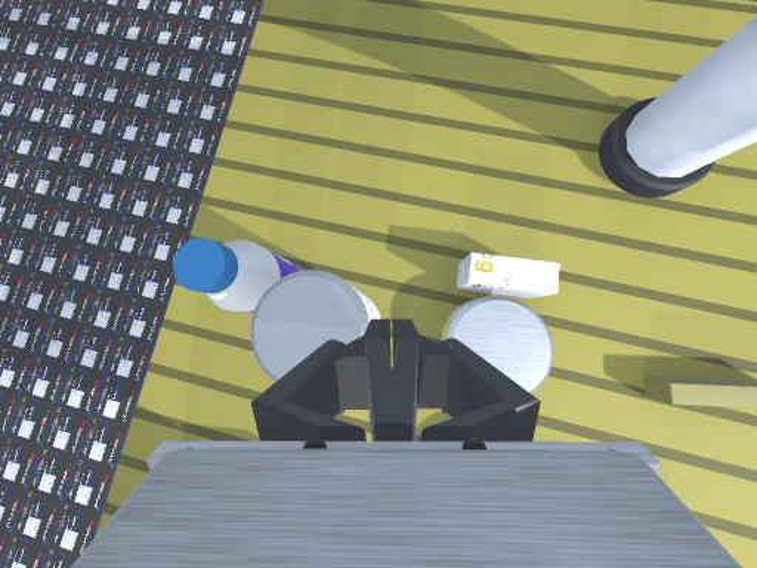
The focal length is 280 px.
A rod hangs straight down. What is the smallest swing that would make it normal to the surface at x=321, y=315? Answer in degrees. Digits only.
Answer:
0
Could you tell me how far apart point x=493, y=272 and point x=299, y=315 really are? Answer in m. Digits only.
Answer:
0.15
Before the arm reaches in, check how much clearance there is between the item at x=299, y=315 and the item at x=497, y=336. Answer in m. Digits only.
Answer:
0.06
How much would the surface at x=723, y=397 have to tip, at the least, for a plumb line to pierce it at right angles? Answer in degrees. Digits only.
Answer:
0
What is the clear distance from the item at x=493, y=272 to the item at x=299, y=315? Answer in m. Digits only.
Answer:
0.08
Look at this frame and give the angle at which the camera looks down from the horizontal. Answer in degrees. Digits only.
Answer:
82
